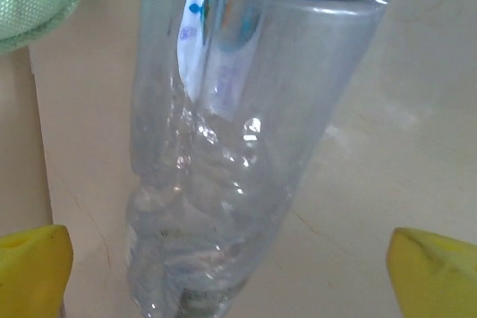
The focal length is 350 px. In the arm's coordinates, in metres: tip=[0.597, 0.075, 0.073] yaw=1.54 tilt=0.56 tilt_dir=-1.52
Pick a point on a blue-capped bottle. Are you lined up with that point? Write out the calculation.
Blue-capped bottle: at (258, 28)
Spot straight below the gripper: (263, 202)
Offset right in the picture ≈ 0.001 m
Offset up in the picture ≈ 0.056 m
Picture right, in the arm's axes = (cos(yaw), sin(yaw)) = (cos(1.54), sin(1.54)) = (0.031, 1.000)
Picture up, in the arm's axes = (-sin(yaw), cos(yaw)) = (-1.000, 0.031)
Move = offset right * picture right + offset up * picture up = 0.001 * (0.031, 1.000) + 0.056 * (-1.000, 0.031) = (-0.056, 0.003) m
New position = tip + move = (0.597, 0.075) + (-0.056, 0.003) = (0.541, 0.078) m
Distance to move = sqrt((-0.056)^2 + 0.003^2) = 0.056 m
Lined up (within 0.02 m)? 0.056 >= 0.02, so no
